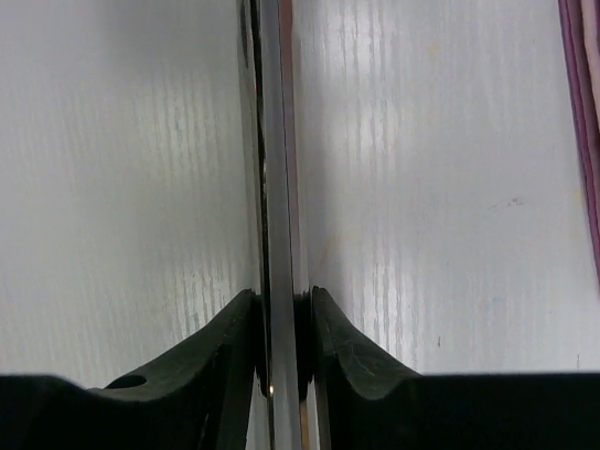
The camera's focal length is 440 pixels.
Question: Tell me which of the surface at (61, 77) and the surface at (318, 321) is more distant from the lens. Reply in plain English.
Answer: The more distant is the surface at (61, 77).

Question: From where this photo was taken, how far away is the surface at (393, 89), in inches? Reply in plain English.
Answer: The depth is 5.5 inches.

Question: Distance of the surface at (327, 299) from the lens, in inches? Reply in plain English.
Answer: Roughly 5.1 inches from the viewpoint.

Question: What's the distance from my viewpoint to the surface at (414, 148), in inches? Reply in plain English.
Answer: Looks like 5.5 inches.

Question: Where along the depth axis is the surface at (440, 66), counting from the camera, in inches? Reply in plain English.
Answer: It's roughly 5.4 inches from the lens.

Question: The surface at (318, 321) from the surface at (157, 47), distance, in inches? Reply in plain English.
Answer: Estimated: 3.9 inches.

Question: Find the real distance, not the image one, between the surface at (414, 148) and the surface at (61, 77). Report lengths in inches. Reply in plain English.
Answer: Close to 4.6 inches.

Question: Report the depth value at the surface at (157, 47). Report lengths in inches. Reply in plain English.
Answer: It's about 5.5 inches away.

